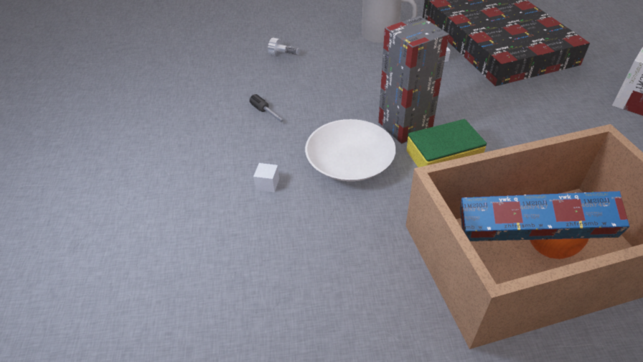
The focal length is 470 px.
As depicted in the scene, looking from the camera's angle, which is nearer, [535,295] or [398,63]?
[535,295]

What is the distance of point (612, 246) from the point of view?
2.189ft

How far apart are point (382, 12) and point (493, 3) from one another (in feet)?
0.883

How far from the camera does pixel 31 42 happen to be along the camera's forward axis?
1138mm

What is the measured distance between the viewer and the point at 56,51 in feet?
3.619

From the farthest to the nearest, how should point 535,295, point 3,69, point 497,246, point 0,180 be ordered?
point 3,69
point 0,180
point 497,246
point 535,295

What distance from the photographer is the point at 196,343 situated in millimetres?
590

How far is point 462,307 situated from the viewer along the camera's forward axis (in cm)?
56.6

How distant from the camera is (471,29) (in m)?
1.003

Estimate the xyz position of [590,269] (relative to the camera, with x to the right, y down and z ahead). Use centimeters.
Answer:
(28.9, 9.5, 50.7)

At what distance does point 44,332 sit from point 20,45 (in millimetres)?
818

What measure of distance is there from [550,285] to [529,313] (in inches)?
2.27

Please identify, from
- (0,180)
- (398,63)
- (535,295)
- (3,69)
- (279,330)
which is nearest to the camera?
(535,295)

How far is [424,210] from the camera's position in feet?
2.031

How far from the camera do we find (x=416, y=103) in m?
0.785

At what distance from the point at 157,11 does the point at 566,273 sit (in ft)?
3.713

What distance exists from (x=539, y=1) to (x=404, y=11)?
0.345m

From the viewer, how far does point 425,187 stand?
59.8 centimetres

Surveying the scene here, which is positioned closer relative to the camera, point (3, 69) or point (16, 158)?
point (16, 158)

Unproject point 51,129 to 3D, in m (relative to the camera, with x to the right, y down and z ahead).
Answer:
(-0.514, -0.098, 0.899)

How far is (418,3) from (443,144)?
0.593 m

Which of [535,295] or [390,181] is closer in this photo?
[535,295]

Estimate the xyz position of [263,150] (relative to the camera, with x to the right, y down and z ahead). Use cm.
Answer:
(-10.4, -5.4, 83.7)
